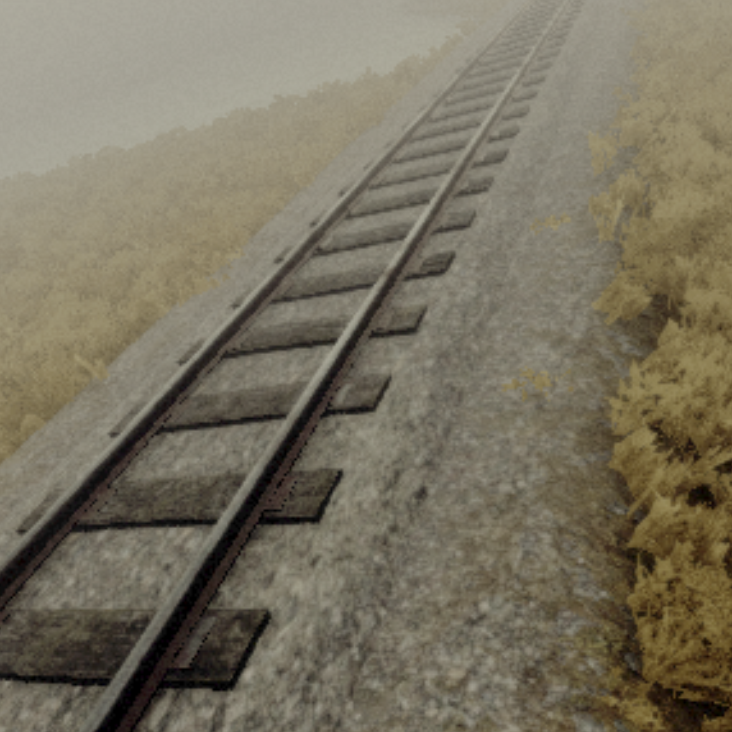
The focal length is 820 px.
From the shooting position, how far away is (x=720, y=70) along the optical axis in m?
12.5

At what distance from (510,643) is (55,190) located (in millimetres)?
21226

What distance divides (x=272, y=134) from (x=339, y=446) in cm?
1701

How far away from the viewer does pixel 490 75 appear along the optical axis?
1735 centimetres

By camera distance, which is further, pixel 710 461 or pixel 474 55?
pixel 474 55

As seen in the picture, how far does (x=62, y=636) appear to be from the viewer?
485 centimetres

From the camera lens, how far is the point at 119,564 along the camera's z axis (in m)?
5.41

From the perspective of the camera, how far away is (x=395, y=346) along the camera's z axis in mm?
7003

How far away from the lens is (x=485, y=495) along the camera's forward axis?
5.12 meters

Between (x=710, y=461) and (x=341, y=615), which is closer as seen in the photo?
(x=341, y=615)

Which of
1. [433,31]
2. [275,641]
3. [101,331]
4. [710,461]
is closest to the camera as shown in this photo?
[275,641]

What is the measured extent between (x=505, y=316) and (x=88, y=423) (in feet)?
13.4

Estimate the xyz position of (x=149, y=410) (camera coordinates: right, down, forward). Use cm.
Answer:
(-179, 35, 682)

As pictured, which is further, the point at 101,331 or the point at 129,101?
the point at 129,101

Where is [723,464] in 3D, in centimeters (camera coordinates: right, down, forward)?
(236, 63, 548)

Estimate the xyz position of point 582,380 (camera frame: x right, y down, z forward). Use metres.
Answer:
(1.58, 0.08, 6.02)

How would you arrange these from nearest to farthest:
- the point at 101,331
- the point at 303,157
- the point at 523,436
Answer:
1. the point at 523,436
2. the point at 101,331
3. the point at 303,157

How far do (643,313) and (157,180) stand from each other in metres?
15.7

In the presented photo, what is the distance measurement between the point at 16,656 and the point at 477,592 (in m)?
2.67

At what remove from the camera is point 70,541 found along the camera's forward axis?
5842 millimetres

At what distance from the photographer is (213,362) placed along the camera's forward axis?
771 centimetres
